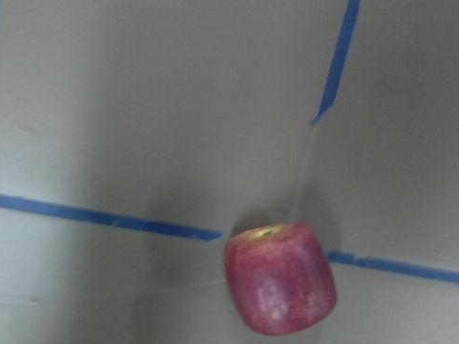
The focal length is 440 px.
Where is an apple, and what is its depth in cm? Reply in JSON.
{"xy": [281, 282], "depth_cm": 30.9}
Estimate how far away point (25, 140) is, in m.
0.319
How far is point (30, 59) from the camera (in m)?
0.303
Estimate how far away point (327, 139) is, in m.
0.337
